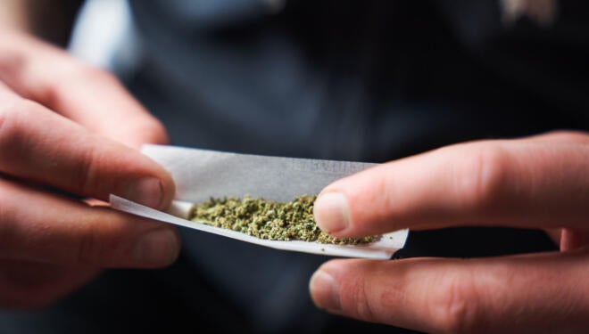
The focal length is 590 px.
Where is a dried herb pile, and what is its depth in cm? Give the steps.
Pixel: (269, 218)
Endpoints: (195, 207), (377, 238)
Size in the image = sqrt((377 - 195)^2 + (238 - 207)^2) = 185 px
Actual size ≈ 6.0 cm
Depth = focal length * actual size / size in the image = 590 * 6.0 / 185 = 19.1 cm
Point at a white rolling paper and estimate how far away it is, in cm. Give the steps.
Pixel: (252, 183)
Endpoints: (112, 196), (407, 231)
Size in the image = sqrt((407 - 112)^2 + (231 - 196)^2) = 297 px
Actual size ≈ 10.2 cm
Depth = focal length * actual size / size in the image = 590 * 10.2 / 297 = 20.3 cm
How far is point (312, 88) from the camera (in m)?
0.264
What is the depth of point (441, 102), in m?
0.261
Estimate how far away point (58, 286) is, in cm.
21.8
